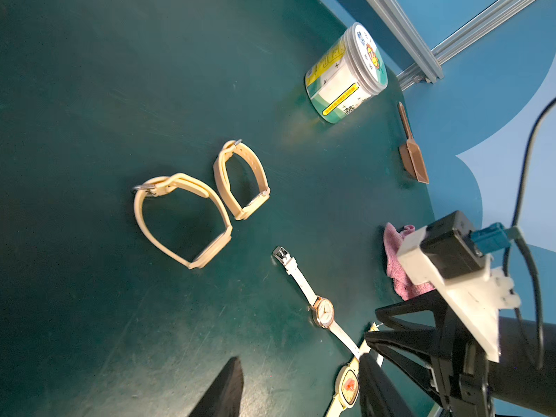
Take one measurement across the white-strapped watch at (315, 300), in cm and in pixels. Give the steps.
Physical size ~ 12.4 cm
Opposite edges: (282, 247), (341, 341)
Size in pixels = sqrt((341 - 282)**2 + (341 - 247)**2) = 111 px
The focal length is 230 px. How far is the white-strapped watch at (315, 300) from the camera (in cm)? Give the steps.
Depth = focal length * physical size / size in pixels = 230 * 12.4 / 111 = 25.7 cm
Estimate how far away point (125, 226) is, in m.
0.16
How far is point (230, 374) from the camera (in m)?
0.08
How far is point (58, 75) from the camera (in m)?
0.15
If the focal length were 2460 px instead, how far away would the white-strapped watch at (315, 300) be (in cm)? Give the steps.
Depth = focal length * physical size / size in pixels = 2460 * 12.4 / 111 = 274.8 cm
